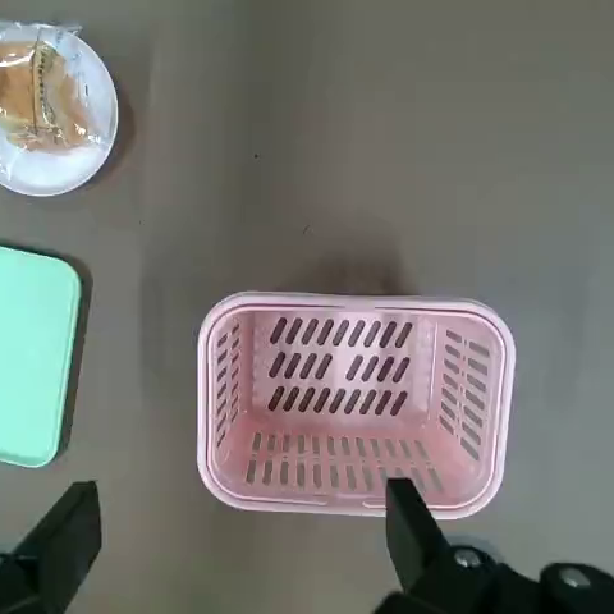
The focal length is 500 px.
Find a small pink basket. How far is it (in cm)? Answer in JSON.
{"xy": [333, 395], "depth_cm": 59.2}
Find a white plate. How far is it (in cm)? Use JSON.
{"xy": [32, 173], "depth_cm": 57.1}
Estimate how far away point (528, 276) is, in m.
0.558
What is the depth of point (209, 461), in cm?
45.5
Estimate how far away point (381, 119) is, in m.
0.545
